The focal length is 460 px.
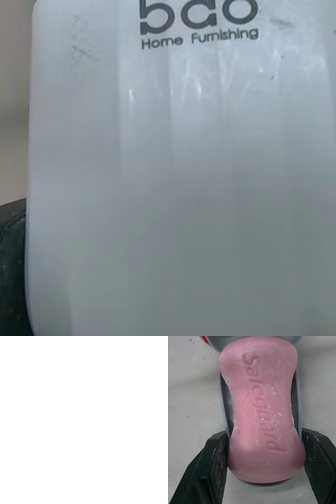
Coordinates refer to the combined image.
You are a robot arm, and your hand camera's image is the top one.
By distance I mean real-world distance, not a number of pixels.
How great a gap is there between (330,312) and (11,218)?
5.2 cm

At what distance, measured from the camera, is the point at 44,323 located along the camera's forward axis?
0.068 metres

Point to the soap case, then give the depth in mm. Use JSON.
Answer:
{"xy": [212, 187], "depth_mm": 67}

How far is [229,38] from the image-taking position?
73 mm

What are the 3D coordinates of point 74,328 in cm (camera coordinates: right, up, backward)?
(-1.3, -2.3, -6.6)

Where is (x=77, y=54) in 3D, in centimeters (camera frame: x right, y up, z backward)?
(-1.5, 1.9, -7.7)

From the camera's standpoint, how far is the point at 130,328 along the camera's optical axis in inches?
2.53

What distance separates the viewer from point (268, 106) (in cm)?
6.9

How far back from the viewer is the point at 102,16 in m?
0.078

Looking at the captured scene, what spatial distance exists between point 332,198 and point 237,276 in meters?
0.018

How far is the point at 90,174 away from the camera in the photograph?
0.231ft

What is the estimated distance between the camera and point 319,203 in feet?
0.213

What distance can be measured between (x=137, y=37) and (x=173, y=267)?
1.47 inches

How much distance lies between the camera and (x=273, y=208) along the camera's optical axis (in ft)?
0.214

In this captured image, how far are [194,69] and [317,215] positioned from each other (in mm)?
29
